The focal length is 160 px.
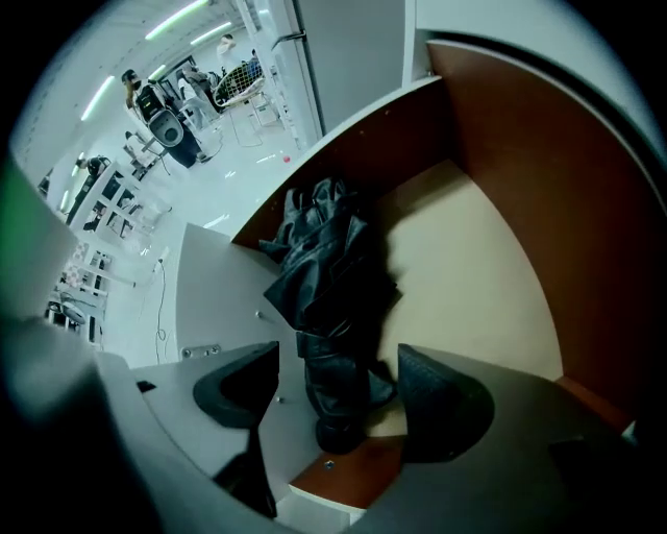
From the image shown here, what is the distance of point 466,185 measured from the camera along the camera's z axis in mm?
126

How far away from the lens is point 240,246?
179 mm

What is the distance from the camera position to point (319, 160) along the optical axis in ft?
0.394

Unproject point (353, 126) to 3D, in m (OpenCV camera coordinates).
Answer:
(0.015, -0.110, 0.099)

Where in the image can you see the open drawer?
(474,272)

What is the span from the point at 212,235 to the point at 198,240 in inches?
0.75

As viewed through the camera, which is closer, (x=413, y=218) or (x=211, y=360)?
(x=211, y=360)

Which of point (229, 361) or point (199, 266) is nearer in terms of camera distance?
point (229, 361)

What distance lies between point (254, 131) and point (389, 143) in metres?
2.180

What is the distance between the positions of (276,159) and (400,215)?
1295mm

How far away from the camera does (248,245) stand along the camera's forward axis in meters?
0.184

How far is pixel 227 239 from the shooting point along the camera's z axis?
0.557 feet

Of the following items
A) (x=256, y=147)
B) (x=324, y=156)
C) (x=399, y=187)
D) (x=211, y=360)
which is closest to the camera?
(x=211, y=360)

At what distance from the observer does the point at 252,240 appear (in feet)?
0.587

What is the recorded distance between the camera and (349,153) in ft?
0.397

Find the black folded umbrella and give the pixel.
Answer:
(331, 304)

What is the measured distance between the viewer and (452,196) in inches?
5.31

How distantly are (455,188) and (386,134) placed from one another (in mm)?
94

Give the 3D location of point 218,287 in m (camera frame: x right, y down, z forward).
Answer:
(-0.117, 0.021, 0.134)
